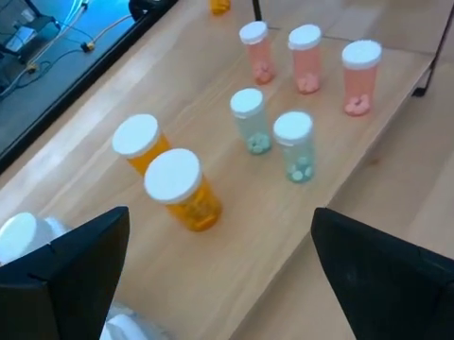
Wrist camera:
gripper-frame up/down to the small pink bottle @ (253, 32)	83 millimeters up
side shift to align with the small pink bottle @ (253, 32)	48 millimeters right
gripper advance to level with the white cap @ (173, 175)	113 millimeters
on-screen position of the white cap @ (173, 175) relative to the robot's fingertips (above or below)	above
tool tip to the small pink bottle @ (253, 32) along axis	226 millimeters
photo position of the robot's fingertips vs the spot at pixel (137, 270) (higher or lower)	higher
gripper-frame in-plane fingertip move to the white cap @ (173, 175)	24 millimeters left; 22 millimeters down
